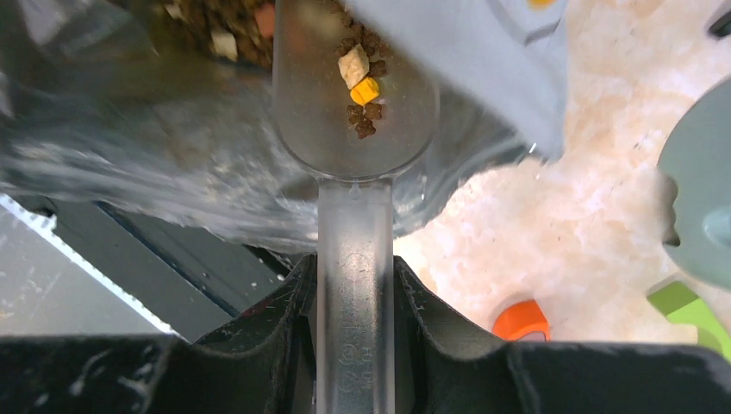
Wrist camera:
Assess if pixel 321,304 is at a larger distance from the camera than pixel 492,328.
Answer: No.
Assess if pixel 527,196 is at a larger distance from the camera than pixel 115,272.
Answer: No.
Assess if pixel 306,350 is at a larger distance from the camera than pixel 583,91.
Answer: No.
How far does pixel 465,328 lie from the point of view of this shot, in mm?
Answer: 79 mm.
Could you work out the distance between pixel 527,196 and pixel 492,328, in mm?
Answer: 115 mm.
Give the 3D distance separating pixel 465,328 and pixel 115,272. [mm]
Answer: 352 mm.
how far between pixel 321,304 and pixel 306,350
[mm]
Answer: 25 mm.
